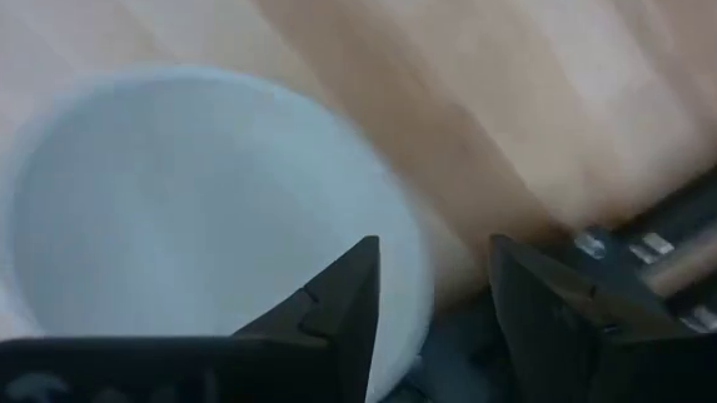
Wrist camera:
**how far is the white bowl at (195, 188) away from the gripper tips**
Around 14.4 cm.

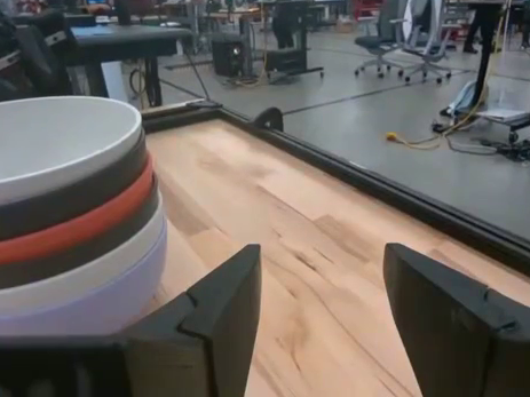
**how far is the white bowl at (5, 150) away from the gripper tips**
Around 28.8 cm.

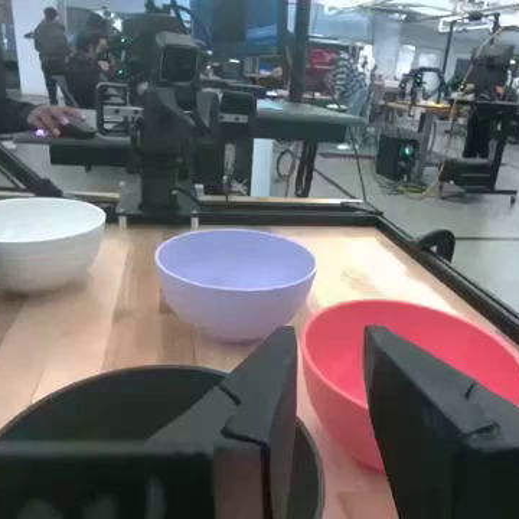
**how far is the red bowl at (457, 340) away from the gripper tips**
Around 28.3 cm.

